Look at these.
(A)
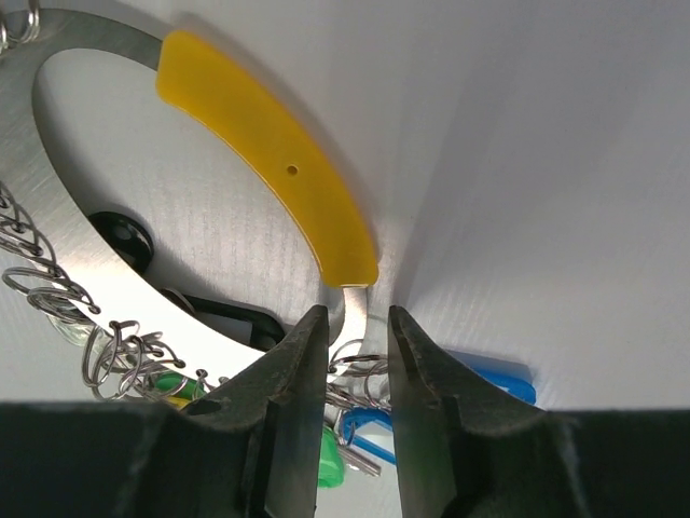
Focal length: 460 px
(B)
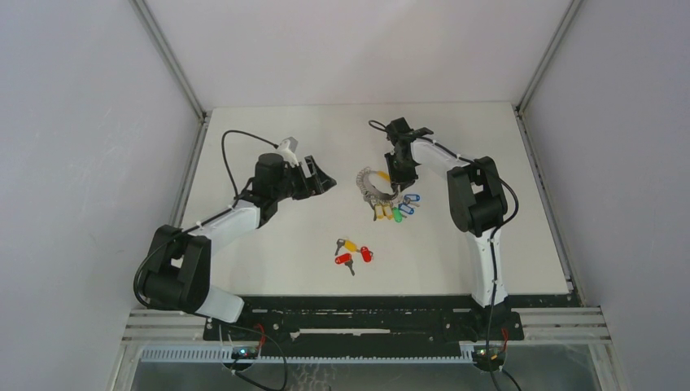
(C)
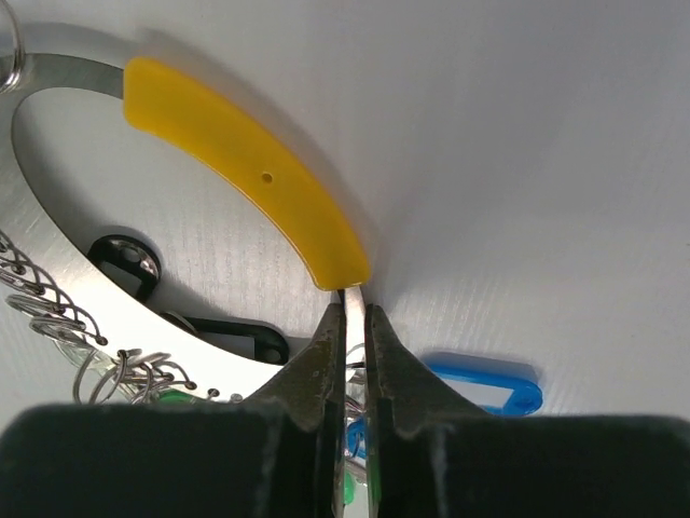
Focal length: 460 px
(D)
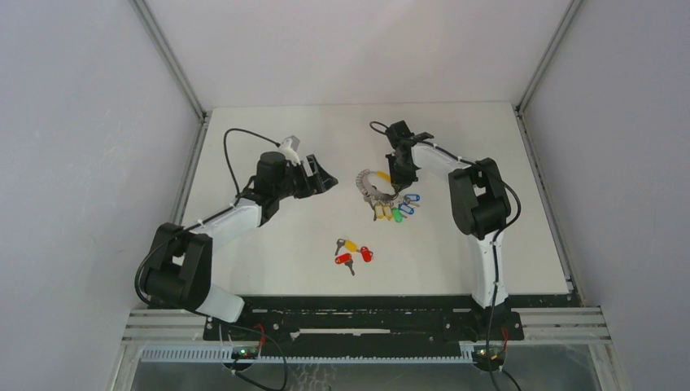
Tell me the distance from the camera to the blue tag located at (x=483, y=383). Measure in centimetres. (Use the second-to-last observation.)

16.0 cm

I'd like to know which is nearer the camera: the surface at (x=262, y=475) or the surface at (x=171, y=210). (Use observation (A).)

the surface at (x=262, y=475)

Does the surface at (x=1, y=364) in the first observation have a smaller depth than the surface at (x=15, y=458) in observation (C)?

no

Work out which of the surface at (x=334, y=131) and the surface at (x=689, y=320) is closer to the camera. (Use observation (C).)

the surface at (x=334, y=131)

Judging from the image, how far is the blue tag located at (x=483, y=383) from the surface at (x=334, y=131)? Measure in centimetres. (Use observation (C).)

10.0 cm

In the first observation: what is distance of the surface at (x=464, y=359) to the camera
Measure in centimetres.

16.1 cm

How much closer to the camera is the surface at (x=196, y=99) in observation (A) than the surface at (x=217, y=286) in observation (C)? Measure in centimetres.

4.0 cm

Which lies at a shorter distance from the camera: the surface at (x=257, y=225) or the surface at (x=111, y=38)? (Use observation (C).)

the surface at (x=111, y=38)

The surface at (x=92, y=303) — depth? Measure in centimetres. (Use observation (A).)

15.3 cm

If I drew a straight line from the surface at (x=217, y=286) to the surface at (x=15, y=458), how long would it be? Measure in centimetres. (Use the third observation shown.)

12.1 cm

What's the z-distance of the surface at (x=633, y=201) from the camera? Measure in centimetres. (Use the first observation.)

12.1 cm

